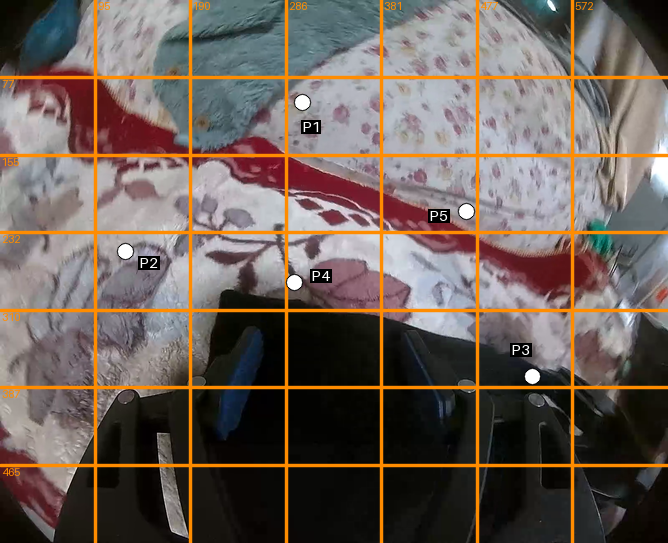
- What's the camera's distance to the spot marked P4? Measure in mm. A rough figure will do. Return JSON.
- {"value_mm": 182}
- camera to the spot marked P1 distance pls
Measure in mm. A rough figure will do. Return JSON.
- {"value_mm": 317}
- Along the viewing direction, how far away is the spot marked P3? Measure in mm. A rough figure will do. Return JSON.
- {"value_mm": 138}
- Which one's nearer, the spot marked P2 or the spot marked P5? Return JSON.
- {"value": "spot marked P2"}
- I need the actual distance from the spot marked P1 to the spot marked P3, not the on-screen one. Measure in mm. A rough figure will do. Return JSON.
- {"value_mm": 421}
